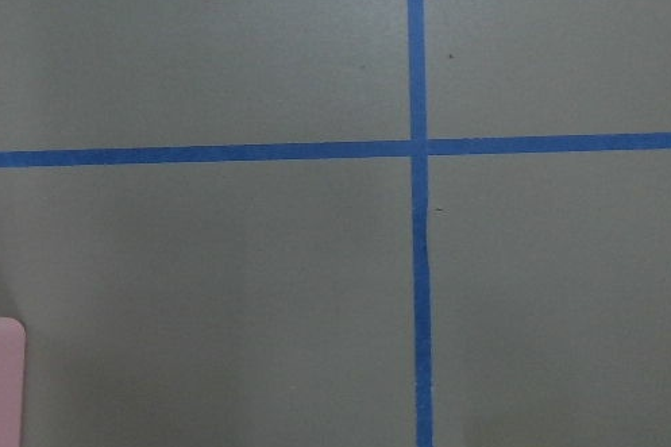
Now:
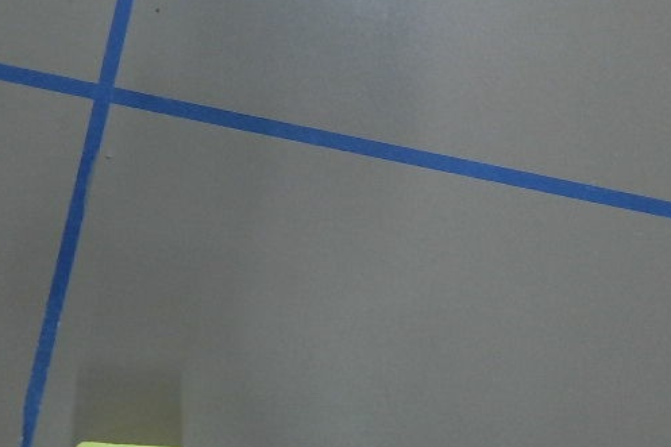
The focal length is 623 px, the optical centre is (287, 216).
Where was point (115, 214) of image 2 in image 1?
[460, 264]
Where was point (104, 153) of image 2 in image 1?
[434, 206]
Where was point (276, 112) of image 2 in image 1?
[594, 127]
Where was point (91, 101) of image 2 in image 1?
[408, 159]
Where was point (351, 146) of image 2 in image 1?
out of view
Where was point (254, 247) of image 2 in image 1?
[609, 266]
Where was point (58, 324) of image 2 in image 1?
[432, 389]
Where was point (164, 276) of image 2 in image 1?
[525, 316]
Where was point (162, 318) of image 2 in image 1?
[535, 359]
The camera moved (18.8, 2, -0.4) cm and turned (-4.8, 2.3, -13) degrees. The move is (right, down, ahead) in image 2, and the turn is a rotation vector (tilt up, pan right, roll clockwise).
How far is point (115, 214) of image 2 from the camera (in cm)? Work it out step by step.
In image 1: (460, 264)
Lens distortion: small
With the camera's turn undone = (460, 264) rotated by (4.8, -2.3, 13) degrees = (424, 246)
Parallax in x = 424 - 115 = 309 px
Pixels from centre = 424 - 287 = 137 px
Depth = (focal length × move right - pixels from centre × move ahead) / parallax = (623 × 18.8 - 137 × (-0.4)) / 309 = (11712.4 - (-54.8)) / 309 = 11767.2 / 309 = 38.1 cm
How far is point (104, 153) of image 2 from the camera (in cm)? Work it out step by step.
In image 1: (434, 206)
Lens distortion: small
With the camera's turn undone = (434, 206) rotated by (4.8, -2.3, 13) degrees = (413, 185)
Parallax in x = 413 - 104 = 309 px
Pixels from centre = 413 - 287 = 126 px
Depth = (focal length × move right - pixels from centre × move ahead) / parallax = (623 × 18.8 - 126 × (-0.4)) / 309 = (11712.4 - (-50.4)) / 309 = 11762.8 / 309 = 38.1 cm
